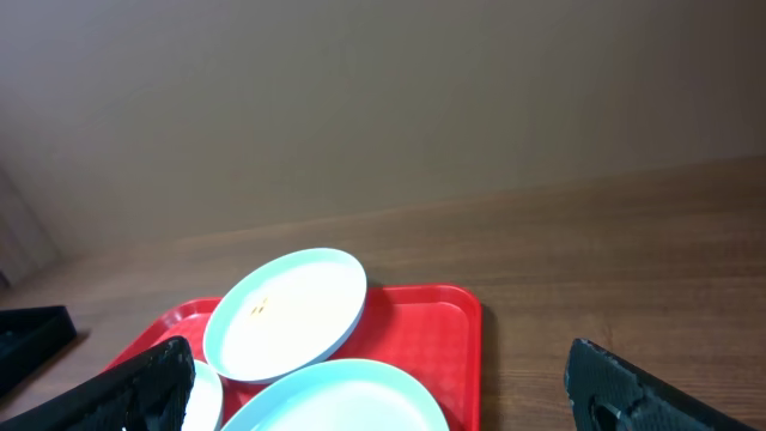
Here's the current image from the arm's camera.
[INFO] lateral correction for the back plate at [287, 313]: left
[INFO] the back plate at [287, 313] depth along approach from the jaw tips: 0.28 m
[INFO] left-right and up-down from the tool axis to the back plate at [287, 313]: left: 0.11 m, down: 0.22 m
